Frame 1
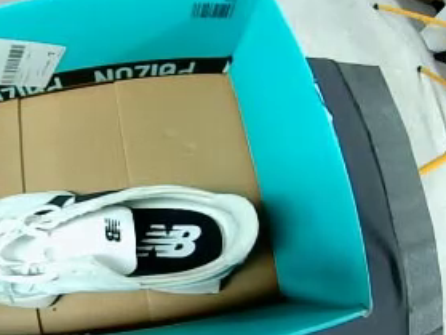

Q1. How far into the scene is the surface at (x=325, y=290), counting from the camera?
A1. Approx. 10.2 inches

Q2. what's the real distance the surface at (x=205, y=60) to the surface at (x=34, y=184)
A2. Approx. 9.3 inches

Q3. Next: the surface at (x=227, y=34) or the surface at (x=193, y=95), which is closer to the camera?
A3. The surface at (x=227, y=34)

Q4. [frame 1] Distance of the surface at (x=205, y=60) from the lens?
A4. Approx. 14.9 inches

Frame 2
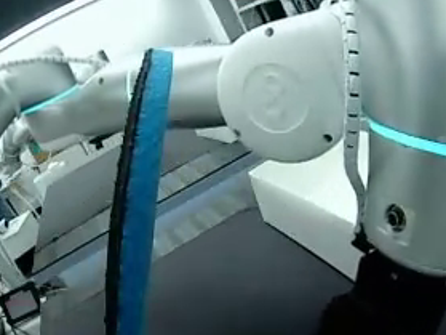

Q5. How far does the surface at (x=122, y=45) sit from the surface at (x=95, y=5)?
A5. Approx. 29.1 inches

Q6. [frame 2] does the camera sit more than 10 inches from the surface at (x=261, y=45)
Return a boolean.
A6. False

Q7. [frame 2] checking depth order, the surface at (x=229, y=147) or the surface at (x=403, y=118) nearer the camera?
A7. The surface at (x=403, y=118)

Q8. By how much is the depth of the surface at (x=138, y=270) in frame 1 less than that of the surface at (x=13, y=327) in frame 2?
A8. 48.1 inches

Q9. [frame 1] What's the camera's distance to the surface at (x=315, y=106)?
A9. Approx. 10.0 inches

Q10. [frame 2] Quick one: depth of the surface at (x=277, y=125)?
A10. Approx. 9.0 inches

